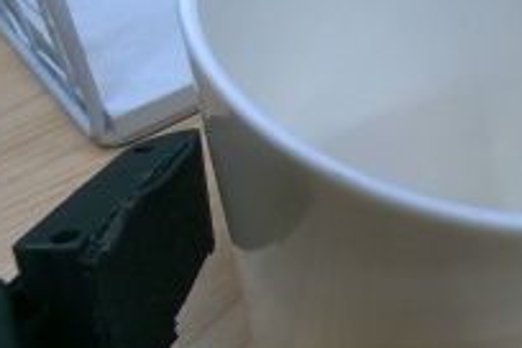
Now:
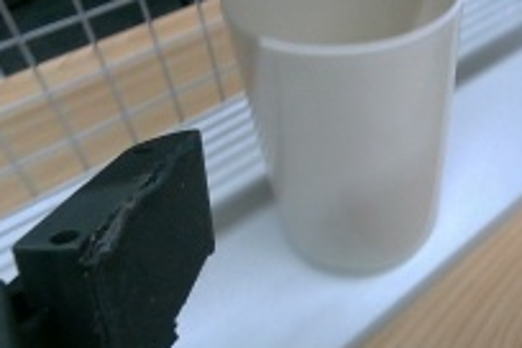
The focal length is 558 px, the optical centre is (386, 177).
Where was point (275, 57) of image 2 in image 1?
moved
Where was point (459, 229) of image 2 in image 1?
out of view
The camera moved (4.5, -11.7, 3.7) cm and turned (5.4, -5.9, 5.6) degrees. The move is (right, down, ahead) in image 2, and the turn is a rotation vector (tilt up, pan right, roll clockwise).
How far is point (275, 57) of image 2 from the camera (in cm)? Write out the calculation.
Match in image 1: it moved, so can't triangulate
Depth by eye ≈ 14.6 cm
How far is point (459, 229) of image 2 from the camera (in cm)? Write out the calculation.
Match in image 1: out of view, so can't triangulate
Depth by eye ≈ 23.5 cm
